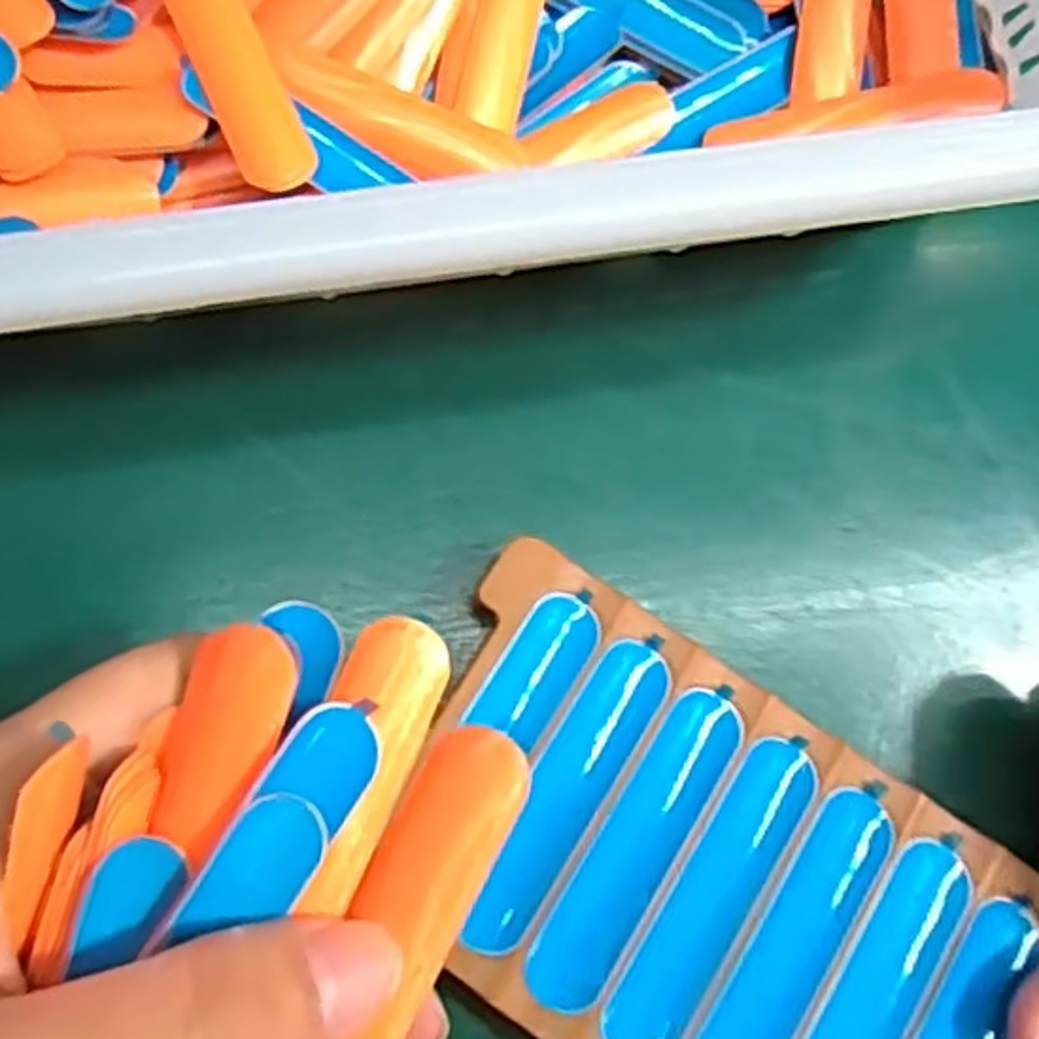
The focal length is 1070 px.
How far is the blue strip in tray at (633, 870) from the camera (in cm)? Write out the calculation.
Opposite edges: (724, 690), (542, 1008)
Actual span: about 6.7 cm
Span in pixels = sqrt((724 - 542)^2 + (1008 - 690)^2) = 366 px
Distance = focal length * actual span / span in pixels = 1070 * 6.7 / 366 = 19.6 cm
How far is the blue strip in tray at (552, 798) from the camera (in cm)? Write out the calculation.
Opposite edges: (657, 638), (468, 949)
Actual span: about 6.7 cm
Span in pixels = sqrt((657 - 468)^2 + (949 - 638)^2) = 364 px
Distance = focal length * actual span / span in pixels = 1070 * 6.7 / 364 = 19.7 cm
